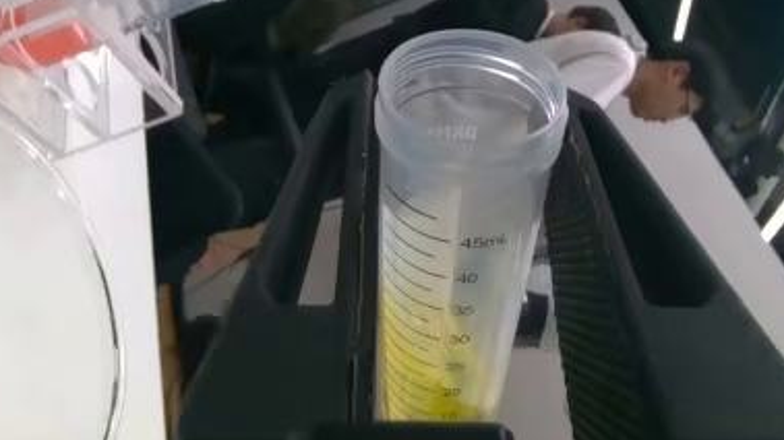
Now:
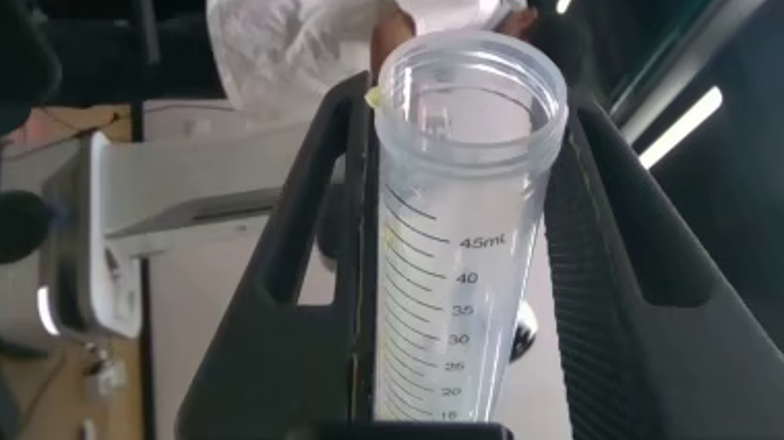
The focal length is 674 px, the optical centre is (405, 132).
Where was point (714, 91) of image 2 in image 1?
out of view
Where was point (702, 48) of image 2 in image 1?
out of view
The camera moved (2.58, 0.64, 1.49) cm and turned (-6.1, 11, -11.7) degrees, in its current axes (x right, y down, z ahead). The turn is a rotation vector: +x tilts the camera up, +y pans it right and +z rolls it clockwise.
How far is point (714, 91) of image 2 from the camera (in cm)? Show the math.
Match in image 1: out of view, so can't triangulate
Depth by eye ≈ 393.4 cm
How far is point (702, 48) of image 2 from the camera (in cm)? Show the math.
Match in image 1: out of view, so can't triangulate
Depth by eye ≈ 345.7 cm
